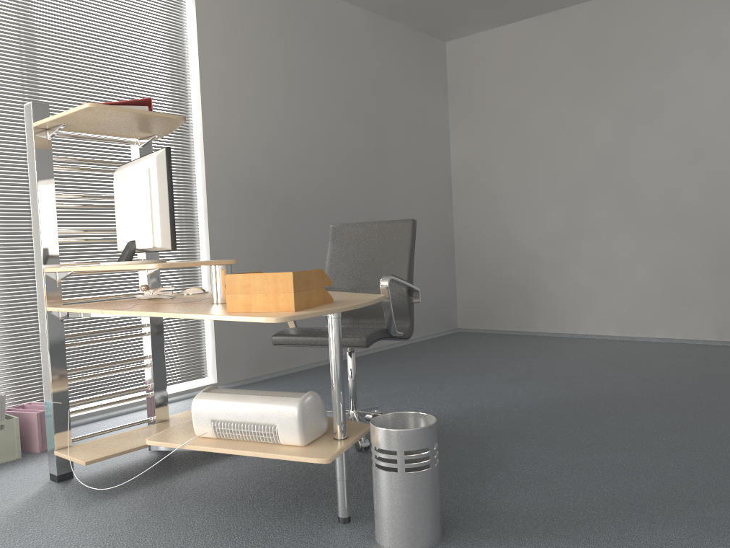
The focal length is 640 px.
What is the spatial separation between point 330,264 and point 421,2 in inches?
125

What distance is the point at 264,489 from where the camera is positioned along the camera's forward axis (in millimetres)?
2461

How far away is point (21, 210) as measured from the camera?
3428 mm

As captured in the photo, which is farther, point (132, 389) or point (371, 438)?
point (132, 389)

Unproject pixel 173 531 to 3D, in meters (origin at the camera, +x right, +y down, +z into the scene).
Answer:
(-0.64, 0.85, 2.12)

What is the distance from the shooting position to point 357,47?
18.0 ft

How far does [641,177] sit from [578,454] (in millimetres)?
3501

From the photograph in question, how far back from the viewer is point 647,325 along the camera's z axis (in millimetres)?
5491

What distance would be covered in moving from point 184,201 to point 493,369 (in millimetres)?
2436

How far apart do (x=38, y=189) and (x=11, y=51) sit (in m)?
1.29

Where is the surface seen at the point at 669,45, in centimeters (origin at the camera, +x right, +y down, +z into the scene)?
(250, -188, 525)

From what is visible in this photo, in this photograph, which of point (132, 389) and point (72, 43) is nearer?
point (132, 389)

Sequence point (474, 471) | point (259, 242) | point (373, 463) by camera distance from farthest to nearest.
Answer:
point (259, 242)
point (474, 471)
point (373, 463)

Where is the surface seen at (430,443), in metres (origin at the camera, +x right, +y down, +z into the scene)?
(0.20, 0.51, 1.92)

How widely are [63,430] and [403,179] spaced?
4.01 m

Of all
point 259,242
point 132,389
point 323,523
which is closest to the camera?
point 323,523

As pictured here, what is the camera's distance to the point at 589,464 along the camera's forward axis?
8.39 ft

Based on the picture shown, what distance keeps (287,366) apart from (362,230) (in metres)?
1.83

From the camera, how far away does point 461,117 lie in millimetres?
6524

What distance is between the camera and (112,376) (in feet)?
12.5

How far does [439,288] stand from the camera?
645cm

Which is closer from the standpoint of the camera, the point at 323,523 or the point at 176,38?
the point at 323,523

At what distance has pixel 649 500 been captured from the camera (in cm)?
218
